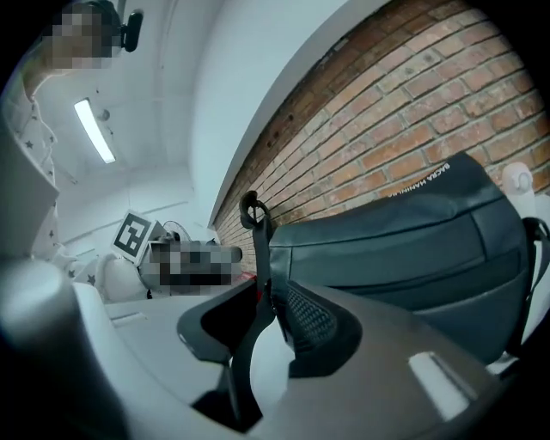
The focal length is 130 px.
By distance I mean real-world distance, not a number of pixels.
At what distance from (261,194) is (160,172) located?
2936mm

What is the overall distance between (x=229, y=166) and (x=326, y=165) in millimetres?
617

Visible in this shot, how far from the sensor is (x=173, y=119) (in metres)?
1.45

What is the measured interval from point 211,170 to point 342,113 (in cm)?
114.4

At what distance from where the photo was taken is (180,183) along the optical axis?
7.982 ft

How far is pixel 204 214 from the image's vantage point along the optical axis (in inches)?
84.98

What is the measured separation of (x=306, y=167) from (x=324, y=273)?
19.08 inches

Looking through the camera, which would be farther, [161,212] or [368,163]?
[161,212]

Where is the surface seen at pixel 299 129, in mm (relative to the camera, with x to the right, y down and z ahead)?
(105, -377, 484)

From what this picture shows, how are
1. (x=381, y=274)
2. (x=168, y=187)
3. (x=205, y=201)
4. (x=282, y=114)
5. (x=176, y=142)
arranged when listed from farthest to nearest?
(x=168, y=187)
(x=176, y=142)
(x=205, y=201)
(x=282, y=114)
(x=381, y=274)

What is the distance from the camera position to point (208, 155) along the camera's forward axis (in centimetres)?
110.5

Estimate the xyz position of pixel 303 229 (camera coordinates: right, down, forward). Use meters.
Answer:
(0.043, 0.017, 0.187)

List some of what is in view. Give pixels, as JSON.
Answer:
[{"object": "strap", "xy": [264, 251]}]

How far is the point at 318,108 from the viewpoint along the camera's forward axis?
390mm

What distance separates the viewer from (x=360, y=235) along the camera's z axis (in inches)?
4.66

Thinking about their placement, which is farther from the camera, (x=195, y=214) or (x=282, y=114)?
(x=195, y=214)

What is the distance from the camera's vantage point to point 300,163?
21.24 inches

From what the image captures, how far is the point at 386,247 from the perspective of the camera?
0.306ft
